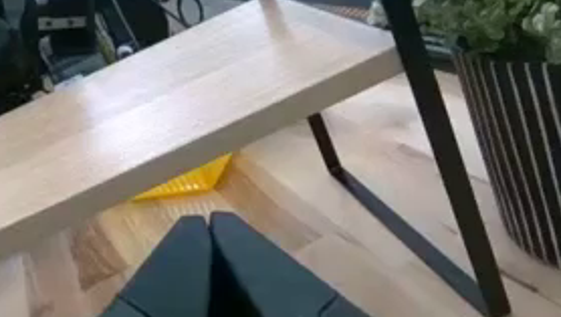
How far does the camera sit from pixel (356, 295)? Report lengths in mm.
Roughly 386 mm from the viewpoint.

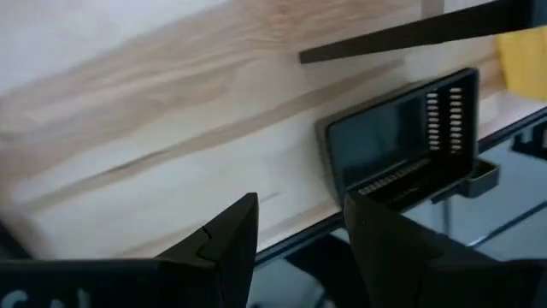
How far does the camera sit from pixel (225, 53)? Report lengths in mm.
Roughly 224 mm from the viewpoint.

